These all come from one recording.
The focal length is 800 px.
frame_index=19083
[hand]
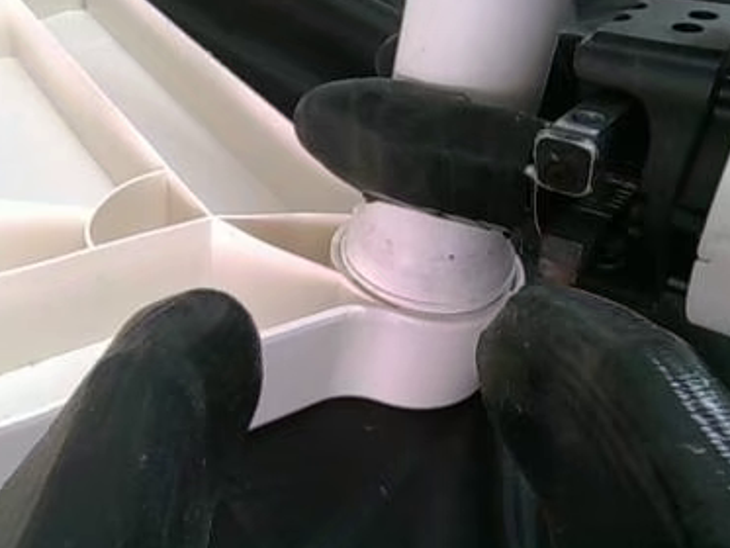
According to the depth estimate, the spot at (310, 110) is 179 mm from the camera.
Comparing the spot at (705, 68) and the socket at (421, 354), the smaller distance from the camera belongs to the spot at (705, 68).
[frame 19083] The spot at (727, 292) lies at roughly 148 mm from the camera.
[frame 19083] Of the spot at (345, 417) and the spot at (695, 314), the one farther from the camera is the spot at (345, 417).
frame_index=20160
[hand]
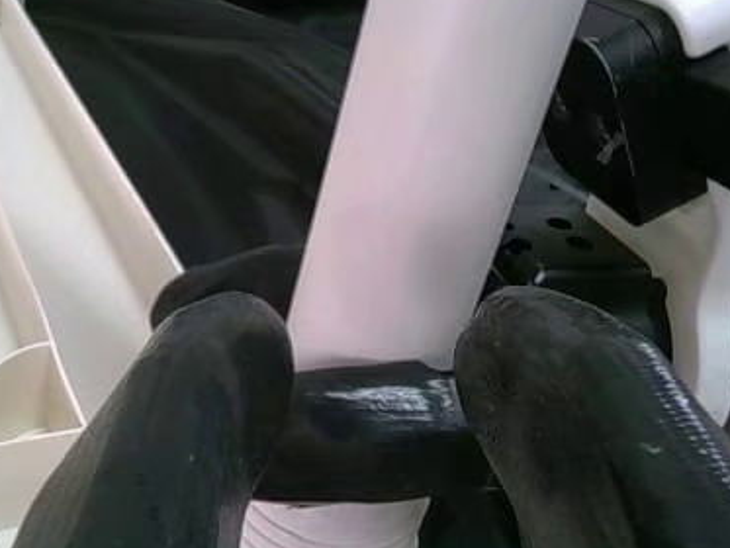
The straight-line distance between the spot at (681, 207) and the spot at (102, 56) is 371 mm.
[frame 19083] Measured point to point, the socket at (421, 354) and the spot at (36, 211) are 102 mm apart.
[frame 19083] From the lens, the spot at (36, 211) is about 193 mm away.
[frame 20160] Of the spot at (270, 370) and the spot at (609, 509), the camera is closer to the spot at (609, 509).
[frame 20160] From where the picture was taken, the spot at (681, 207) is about 172 mm away.
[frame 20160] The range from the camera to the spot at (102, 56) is 451 mm.
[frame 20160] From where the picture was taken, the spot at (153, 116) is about 404 mm away.
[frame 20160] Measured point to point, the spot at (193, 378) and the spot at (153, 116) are 355 mm apart.
